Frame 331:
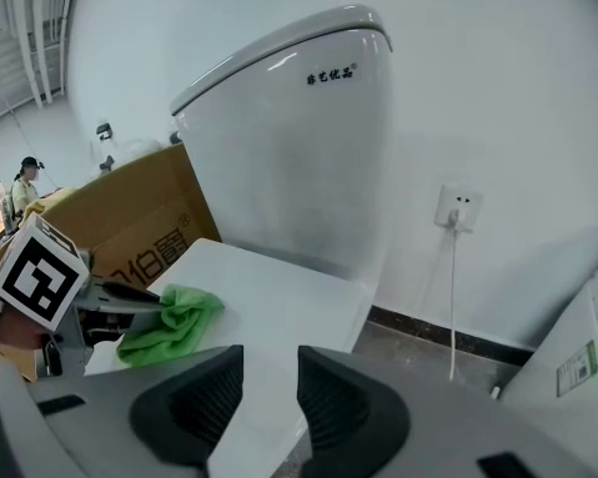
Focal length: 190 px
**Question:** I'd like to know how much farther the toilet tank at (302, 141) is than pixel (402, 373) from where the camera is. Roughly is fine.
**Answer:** 14 cm

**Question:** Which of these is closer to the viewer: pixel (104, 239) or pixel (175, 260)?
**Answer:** Pixel (104, 239)

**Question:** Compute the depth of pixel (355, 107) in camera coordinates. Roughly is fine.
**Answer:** 16 cm

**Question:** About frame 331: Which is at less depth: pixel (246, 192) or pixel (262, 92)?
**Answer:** Pixel (262, 92)

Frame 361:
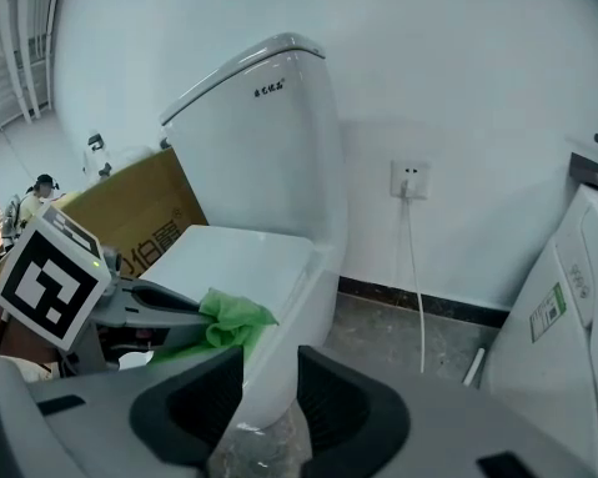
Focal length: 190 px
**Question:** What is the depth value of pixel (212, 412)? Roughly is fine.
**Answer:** 6 cm

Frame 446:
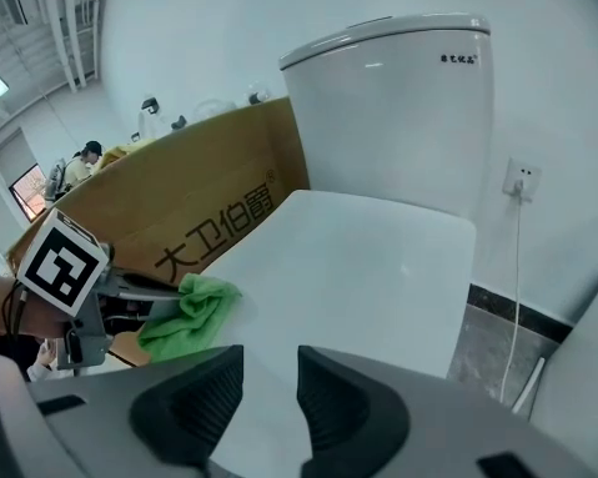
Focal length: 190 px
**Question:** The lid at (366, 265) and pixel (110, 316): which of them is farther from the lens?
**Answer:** The lid at (366, 265)

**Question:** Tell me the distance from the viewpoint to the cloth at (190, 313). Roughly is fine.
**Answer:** 20 cm

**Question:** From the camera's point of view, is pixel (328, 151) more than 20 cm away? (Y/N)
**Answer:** Y

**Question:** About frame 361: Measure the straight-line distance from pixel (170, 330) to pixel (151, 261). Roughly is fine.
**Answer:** 45 cm

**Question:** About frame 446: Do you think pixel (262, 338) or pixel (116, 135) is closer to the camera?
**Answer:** Pixel (262, 338)

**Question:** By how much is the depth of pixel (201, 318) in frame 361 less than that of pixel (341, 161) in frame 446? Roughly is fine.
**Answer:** 21 cm

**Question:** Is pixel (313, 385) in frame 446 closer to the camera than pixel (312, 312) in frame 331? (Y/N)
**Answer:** Y

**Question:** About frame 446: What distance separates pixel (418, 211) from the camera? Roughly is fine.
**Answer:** 29 cm

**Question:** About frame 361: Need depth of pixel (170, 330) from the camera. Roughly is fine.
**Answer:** 13 cm

